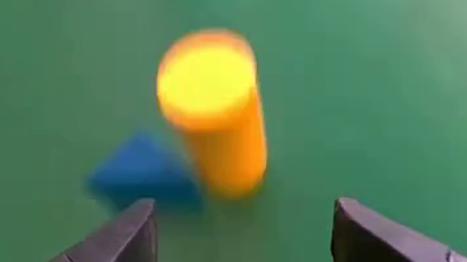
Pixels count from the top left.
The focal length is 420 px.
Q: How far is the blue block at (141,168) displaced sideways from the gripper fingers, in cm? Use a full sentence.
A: The arm's lateral step to align the jaws with the blue block at (141,168) is 3.5 cm left.
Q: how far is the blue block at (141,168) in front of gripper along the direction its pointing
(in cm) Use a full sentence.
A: The remaining forward travel before the fingers are even with the blue block at (141,168) is 4.3 cm.
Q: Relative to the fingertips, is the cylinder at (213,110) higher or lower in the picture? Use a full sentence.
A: The cylinder at (213,110) is higher in the picture.
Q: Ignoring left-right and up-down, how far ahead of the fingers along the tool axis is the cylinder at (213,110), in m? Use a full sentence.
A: The gripper's remaining advance to be level with the cylinder at (213,110) is 0.020 m.
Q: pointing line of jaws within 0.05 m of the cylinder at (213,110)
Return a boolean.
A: true
